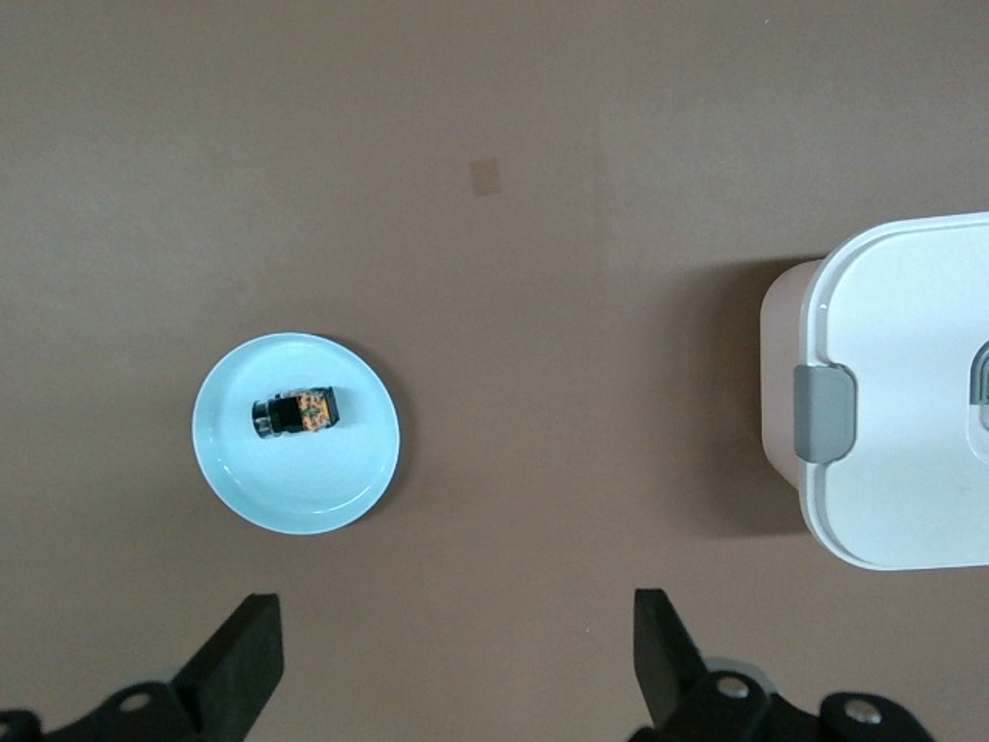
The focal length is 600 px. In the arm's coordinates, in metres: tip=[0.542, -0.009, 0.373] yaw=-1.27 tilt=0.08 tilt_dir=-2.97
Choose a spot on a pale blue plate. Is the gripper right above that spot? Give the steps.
Pale blue plate: pixel (303, 483)
Where the gripper would land: (492, 374)
Gap right in the picture ≈ -0.177 m
Gap up in the picture ≈ -0.099 m
Picture right, in the arm's axes = (cos(yaw), sin(yaw)) = (cos(-1.27), sin(-1.27)) = (0.296, -0.955)
Picture up, in the arm's axes = (-sin(yaw), cos(yaw)) = (0.955, 0.296)
Move = gap right * picture right + gap up * picture up = -0.177 * (0.296, -0.955) + (-0.099) * (0.955, 0.296) = (-0.147, 0.140) m
Target = tip + move = (0.542, -0.009) + (-0.147, 0.140) = (0.395, 0.131) m
Distance to move = sqrt((-0.147)^2 + 0.140^2) = 0.203 m
Lined up (within 0.02 m)? 0.203 >= 0.02, so no
